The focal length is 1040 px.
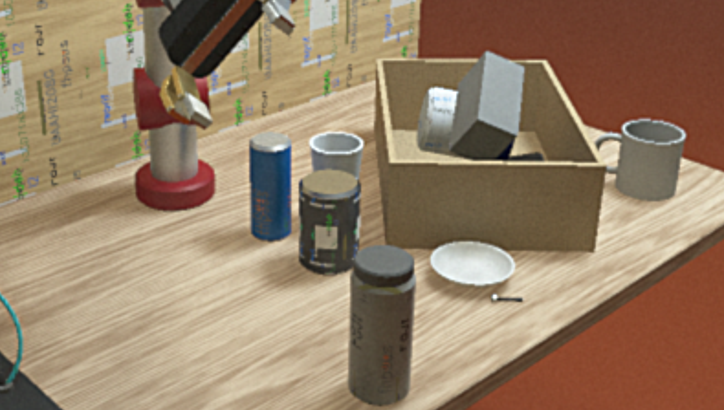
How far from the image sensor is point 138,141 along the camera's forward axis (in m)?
1.52

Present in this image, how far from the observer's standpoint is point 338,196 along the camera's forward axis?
1.21 meters

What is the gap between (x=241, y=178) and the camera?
1485 mm

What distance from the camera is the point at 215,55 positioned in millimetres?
938

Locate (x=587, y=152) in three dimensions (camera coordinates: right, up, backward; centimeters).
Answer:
(28.3, 6.7, -133.3)

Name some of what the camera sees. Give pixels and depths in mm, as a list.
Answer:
- block [486, 108]: 1306 mm
- jar [382, 324]: 990 mm
- can [329, 222]: 1218 mm
- bowl [471, 264]: 1283 mm

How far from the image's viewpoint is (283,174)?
128.2cm

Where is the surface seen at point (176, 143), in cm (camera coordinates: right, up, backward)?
(-24.7, 8.2, -136.5)

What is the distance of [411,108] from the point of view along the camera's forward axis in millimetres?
1632

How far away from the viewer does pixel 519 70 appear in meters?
1.37

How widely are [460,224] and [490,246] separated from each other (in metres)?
0.04

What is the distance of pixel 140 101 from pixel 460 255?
451 millimetres

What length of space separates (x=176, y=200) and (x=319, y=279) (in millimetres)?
254

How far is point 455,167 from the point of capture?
1269 mm

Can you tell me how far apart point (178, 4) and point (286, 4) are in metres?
0.13
